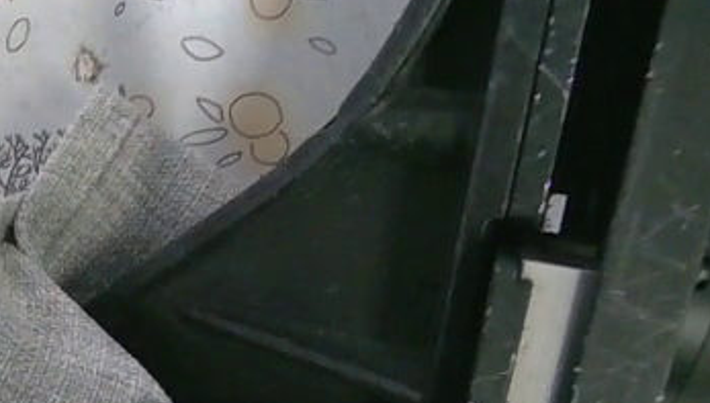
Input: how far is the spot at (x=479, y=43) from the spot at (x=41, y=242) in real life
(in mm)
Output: 82
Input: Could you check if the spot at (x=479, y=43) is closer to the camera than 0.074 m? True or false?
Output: False
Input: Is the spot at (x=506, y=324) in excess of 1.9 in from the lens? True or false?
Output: True
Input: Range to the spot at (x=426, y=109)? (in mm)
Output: 129
